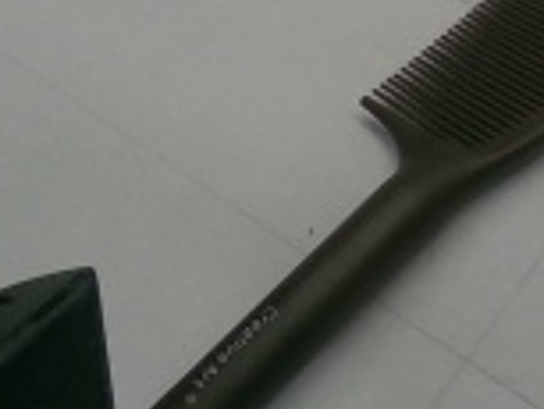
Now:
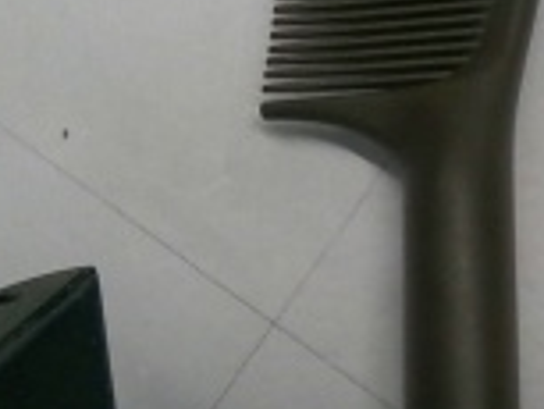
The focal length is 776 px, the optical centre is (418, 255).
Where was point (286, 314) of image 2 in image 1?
[475, 354]
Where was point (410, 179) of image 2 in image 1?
moved
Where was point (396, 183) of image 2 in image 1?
moved
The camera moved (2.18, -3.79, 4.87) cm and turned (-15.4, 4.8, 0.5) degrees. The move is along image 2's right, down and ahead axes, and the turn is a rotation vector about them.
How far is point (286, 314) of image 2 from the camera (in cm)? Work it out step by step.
Match in image 1: (475, 354)
Lens distortion: small
Corrected for the turn = (475, 354) rotated by (15.4, -4.8, -0.5) degrees = (409, 144)
Disparity in y = 144 - 314 = -170 px
Pixels from centre = 144 - 255 = -111 px
Depth = (focal length * move down - pixels from centre * move ahead) / disparity = (776 * (-3.79) - (-111) * 4.87) / (-170) = (-2941.04 - (-540.57)) / (-170) = -2400.47 / (-170) = 14.1 cm
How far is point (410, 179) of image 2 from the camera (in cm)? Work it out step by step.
Match in image 1: it moved, so can't triangulate
Estimated depth ≈ 13.4 cm
